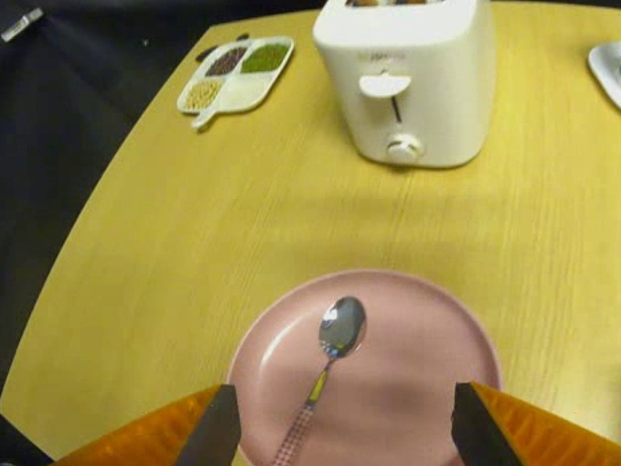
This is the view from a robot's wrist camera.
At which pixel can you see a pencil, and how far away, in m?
The camera can't see the pencil from here.
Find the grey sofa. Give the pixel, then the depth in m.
I can't see the grey sofa here.
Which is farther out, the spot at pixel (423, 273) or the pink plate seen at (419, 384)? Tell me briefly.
The spot at pixel (423, 273) is the more distant one.
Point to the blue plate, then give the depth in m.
There isn't a blue plate in this view.
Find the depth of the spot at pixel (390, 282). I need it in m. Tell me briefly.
About 0.324m from the camera.
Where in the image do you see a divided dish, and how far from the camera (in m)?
(236, 75), 0.566m
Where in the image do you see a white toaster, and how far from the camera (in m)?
(404, 69), 0.283m
